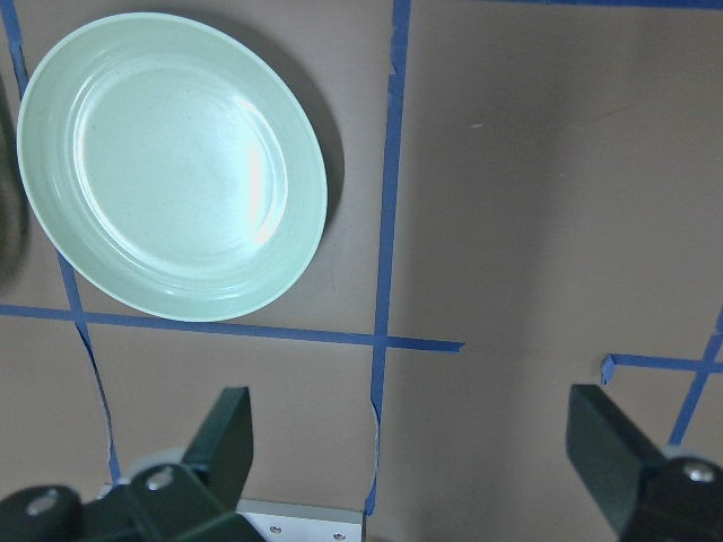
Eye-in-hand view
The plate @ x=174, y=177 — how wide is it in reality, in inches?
7.7 inches

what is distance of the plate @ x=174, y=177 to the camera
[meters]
0.350 meters

